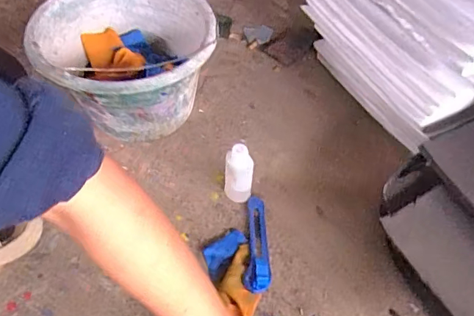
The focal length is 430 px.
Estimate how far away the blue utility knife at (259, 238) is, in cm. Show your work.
Opposite edges: (260, 198), (257, 293)
Actual span parallel to the image plane ≈ 12.3 cm
Apparent span = √((260 - 257)² + (293 - 198)²) = 95 px
Distance = focal length · actual span / apparent span = 430 · 12.3 / 95 = 55.7 cm
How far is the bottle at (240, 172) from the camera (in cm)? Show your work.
Opposite edges: (241, 142), (235, 202)
Actual span parallel to the image plane ≈ 8.1 cm
Apparent span = √((241 - 235)² + (202 - 142)²) = 60 px
Distance = focal length · actual span / apparent span = 430 · 8.1 / 60 = 58.0 cm
